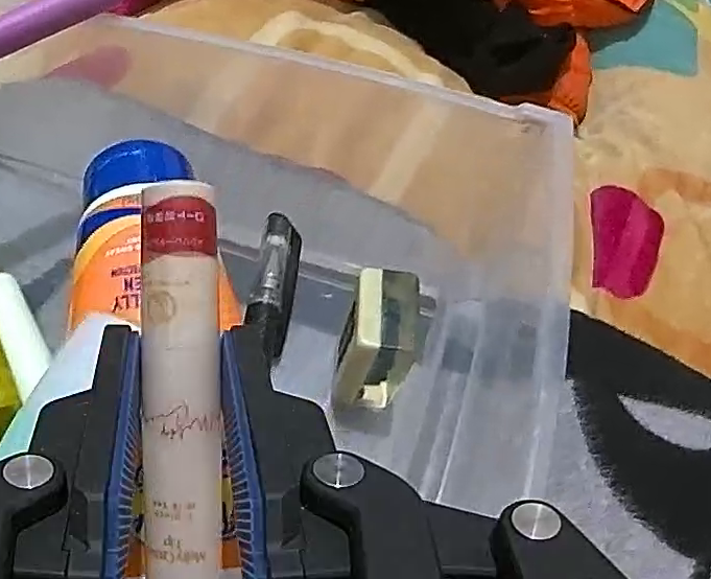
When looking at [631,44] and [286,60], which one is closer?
[286,60]

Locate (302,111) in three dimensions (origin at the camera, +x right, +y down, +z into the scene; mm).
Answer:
(-14, -49, 174)

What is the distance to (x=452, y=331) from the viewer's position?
200 millimetres

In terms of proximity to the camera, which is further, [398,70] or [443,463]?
[398,70]

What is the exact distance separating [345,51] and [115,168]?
280 mm

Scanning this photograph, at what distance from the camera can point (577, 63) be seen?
1.802 ft

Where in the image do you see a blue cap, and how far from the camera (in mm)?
[138,165], 177 mm

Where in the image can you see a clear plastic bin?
[547,226]

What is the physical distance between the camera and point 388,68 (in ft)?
1.382

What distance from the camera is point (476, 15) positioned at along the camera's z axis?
506mm

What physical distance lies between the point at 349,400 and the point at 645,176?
432 millimetres

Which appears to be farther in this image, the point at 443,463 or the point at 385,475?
the point at 443,463

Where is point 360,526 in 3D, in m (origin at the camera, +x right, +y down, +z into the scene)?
(0.002, 0.029, 0.076)

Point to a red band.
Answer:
(180, 226)

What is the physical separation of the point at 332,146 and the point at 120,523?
12.9cm

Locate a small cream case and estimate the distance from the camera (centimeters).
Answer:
(380,330), 16.2 centimeters

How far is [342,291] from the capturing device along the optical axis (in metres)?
0.209

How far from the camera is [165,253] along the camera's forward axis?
0.395ft

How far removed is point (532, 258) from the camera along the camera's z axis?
0.144 metres

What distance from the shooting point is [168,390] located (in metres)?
0.110

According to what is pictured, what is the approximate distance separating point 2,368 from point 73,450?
0.071 metres

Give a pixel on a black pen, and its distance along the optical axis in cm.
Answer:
(273, 279), 19.7 cm
